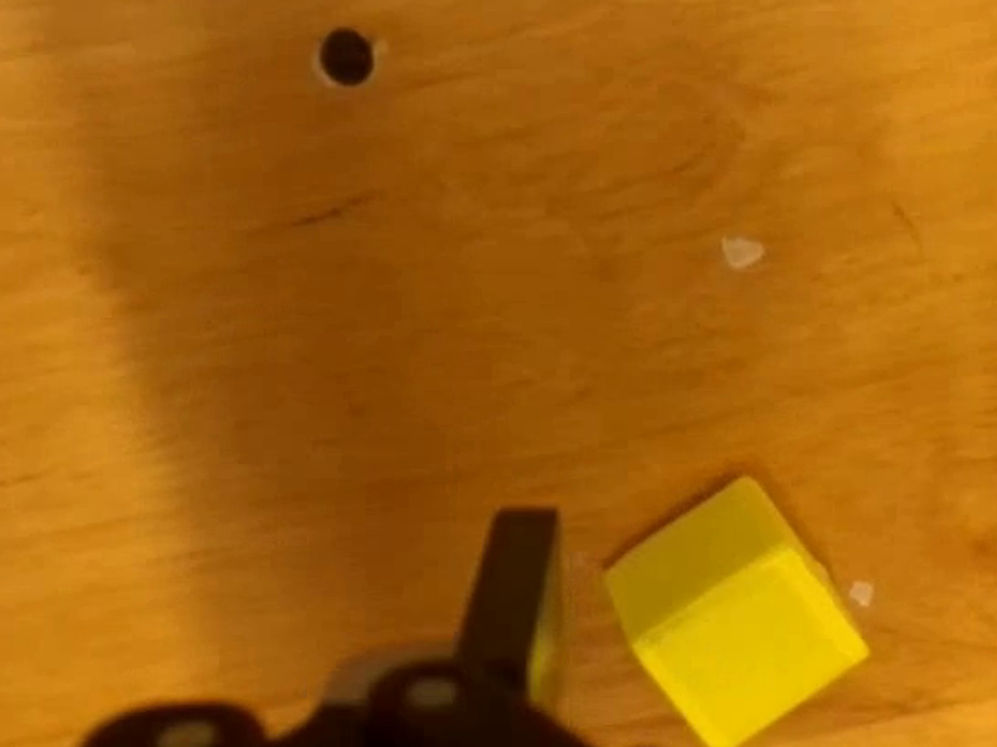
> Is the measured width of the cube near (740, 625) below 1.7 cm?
no
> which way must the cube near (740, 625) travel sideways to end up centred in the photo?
left
